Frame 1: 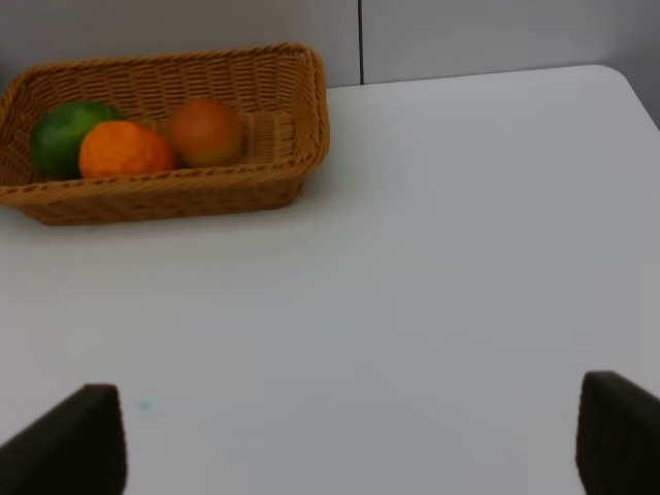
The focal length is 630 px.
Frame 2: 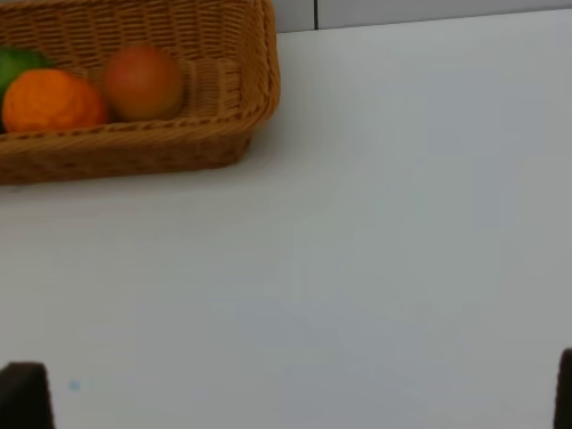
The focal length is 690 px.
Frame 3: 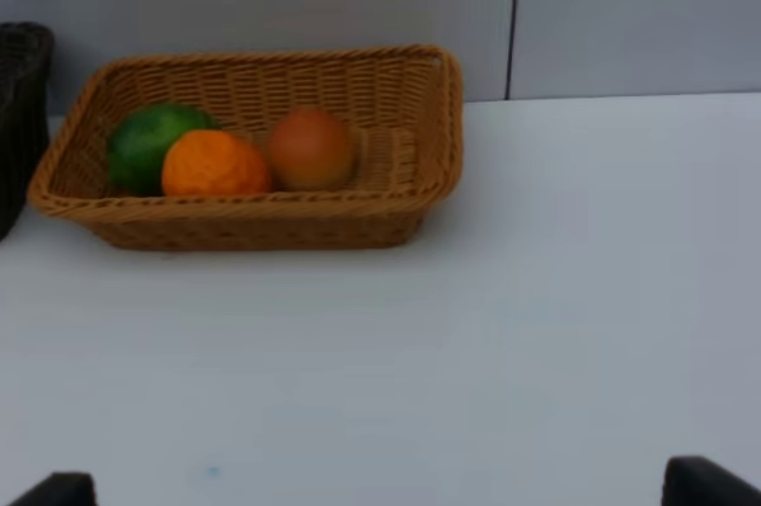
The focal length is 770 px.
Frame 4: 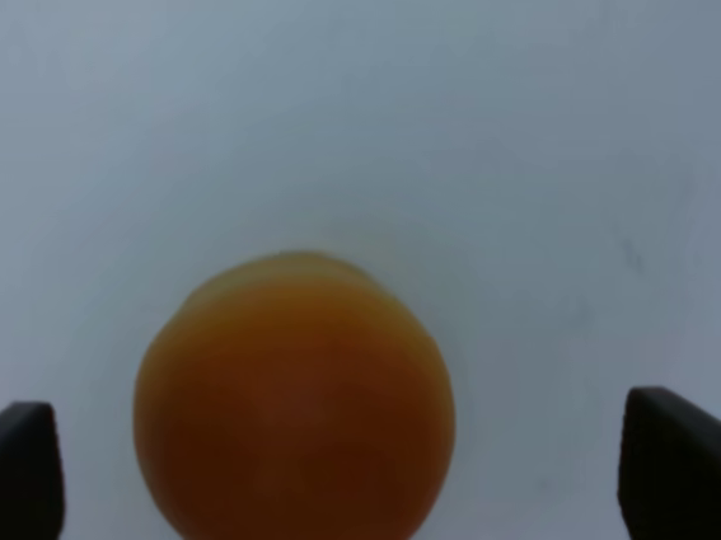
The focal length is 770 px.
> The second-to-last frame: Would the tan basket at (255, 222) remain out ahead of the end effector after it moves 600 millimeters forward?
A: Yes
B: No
B
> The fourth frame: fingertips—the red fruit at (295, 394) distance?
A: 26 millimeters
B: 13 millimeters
B
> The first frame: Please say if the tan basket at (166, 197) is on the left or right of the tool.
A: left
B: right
A
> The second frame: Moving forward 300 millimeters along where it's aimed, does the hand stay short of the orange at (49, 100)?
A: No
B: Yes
B
